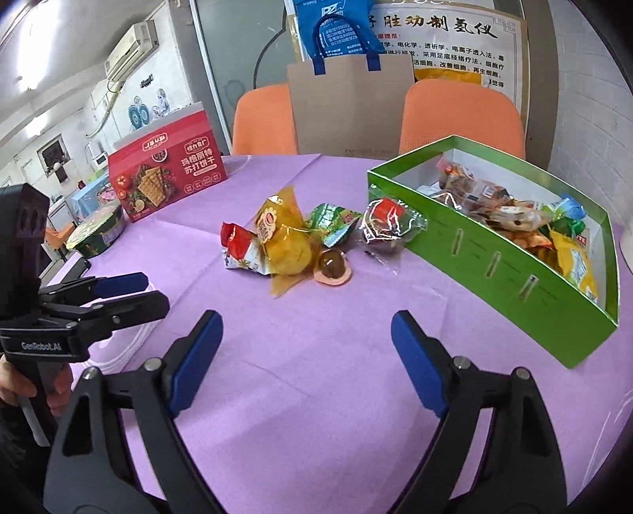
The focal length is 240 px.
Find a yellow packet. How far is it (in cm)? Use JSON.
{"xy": [291, 248], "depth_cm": 21.0}
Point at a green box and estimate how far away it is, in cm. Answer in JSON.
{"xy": [497, 270], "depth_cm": 14.4}
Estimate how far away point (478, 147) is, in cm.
26.8
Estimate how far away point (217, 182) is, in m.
0.454
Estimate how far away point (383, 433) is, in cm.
11.7
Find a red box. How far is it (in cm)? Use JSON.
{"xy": [172, 163], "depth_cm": 39.3}
